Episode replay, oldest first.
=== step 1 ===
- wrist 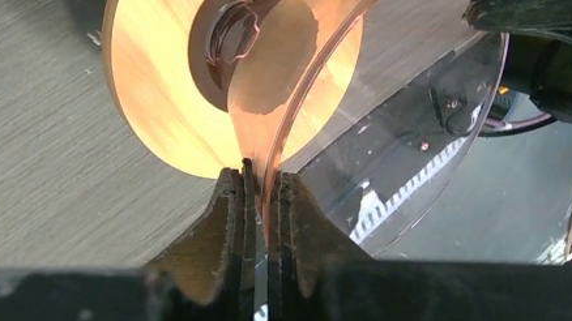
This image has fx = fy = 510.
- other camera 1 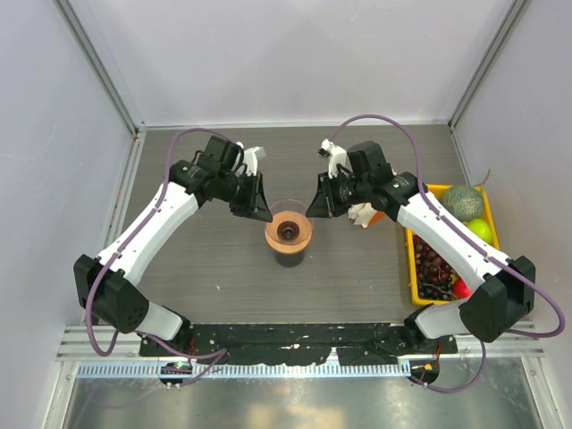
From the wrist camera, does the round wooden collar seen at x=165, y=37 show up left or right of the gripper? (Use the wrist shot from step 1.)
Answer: Left
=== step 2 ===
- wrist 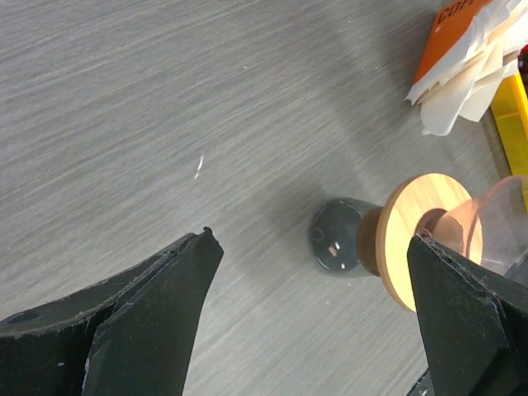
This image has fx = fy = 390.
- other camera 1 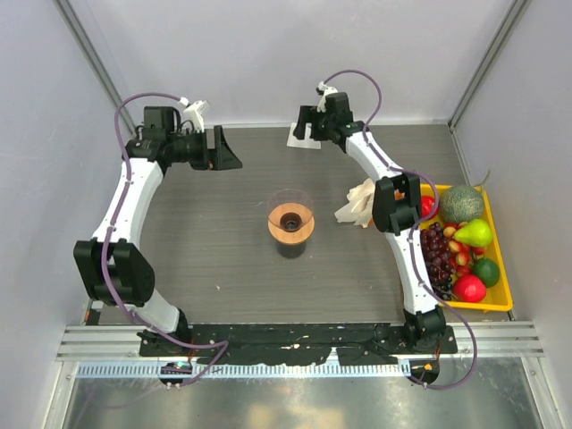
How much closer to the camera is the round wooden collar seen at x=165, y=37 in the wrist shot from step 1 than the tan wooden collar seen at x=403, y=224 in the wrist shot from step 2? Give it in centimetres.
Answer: 12.4 centimeters
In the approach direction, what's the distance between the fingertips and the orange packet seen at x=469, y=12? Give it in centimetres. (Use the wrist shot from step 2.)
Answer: Approx. 38.8 centimeters
